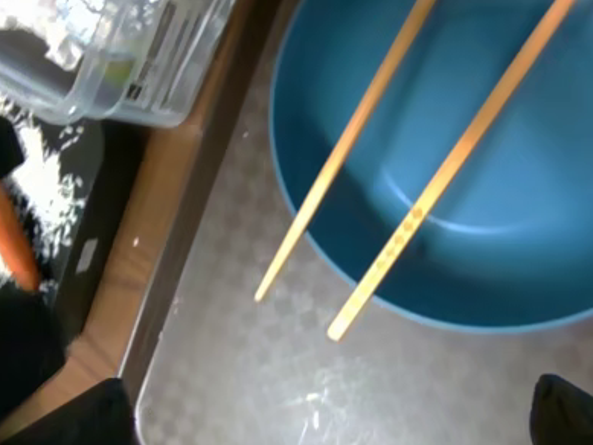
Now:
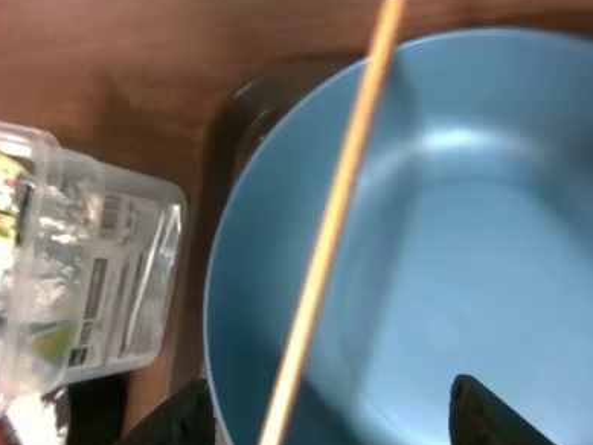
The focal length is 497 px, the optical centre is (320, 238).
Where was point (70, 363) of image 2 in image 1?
[127, 96]
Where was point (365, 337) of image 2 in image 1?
[396, 129]
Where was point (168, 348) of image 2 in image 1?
[197, 120]
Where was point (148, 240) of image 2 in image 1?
[208, 2]
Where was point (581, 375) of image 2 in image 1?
[563, 180]
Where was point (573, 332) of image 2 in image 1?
[567, 148]
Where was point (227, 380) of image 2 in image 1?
[285, 134]
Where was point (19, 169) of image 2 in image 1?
out of view
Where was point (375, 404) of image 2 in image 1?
[396, 183]
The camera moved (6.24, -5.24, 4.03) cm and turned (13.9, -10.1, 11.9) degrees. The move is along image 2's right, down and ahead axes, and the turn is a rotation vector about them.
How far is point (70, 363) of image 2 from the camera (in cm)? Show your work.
In image 1: (127, 96)
Lens distortion: small
Corrected for the turn = (127, 96) rotated by (-13.9, 10.1, -11.9) degrees = (215, 254)
Disparity in x = 215 − 70 = 145 px
Pixels from centre = 215 − 320 = -105 px
Depth = (focal length × move right − pixels from centre × move ahead) / disparity = (497 × 6.24 − (-105) × 4.03) / 145 = (3101.28 − (-423.15)) / 145 = 3524.43 / 145 = 24.3 cm
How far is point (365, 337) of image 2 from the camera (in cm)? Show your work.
In image 1: (396, 129)
Lens distortion: small
Corrected for the turn = (396, 129) rotated by (-13.9, 10.1, -11.9) degrees = (473, 226)
Disparity in y = 226 − 337 = -111 px
Pixels from centre = 226 − 238 = -12 px
Depth = (focal length × move down − pixels from centre × move ahead) / disparity = (497 × (-5.24) − (-12) × 4.03) / (-111) = (-2604.28 − (-48.36)) / (-111) = -2555.92 / (-111) = 23.0 cm
